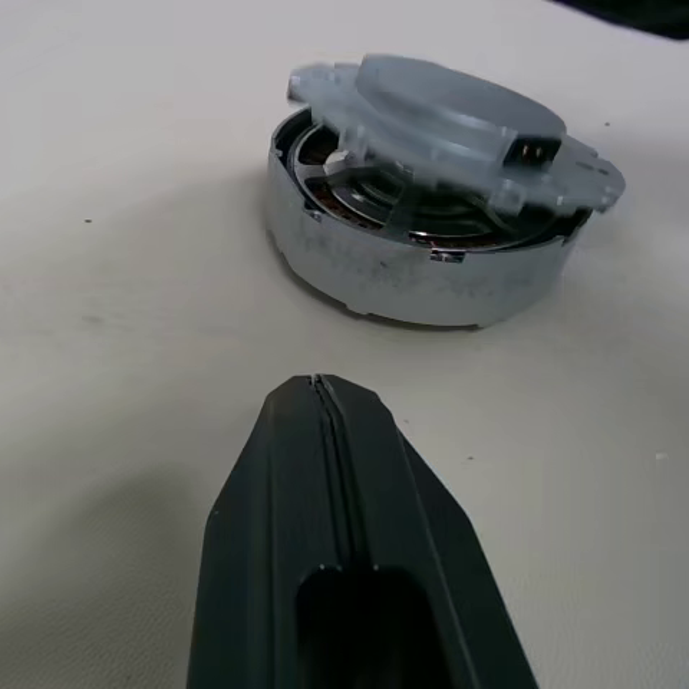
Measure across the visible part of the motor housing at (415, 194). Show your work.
Physical size: about 8.8 cm
Endpoints: (270, 146), (572, 247)
Apparent size = sqrt((572 - 270)^2 + (247 - 146)^2) = 318 px
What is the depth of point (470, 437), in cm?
13.4
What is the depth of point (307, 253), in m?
0.157
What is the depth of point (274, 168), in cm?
16.5
